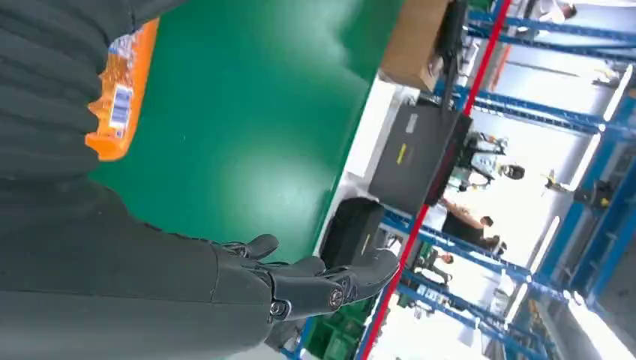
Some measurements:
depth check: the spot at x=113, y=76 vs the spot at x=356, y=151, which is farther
the spot at x=356, y=151
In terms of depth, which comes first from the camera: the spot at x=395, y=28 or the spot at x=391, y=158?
the spot at x=395, y=28
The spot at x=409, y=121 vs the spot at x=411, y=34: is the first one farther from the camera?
yes
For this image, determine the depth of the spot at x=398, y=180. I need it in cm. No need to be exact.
109 cm
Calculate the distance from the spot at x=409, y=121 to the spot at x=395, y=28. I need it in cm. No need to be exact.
35 cm
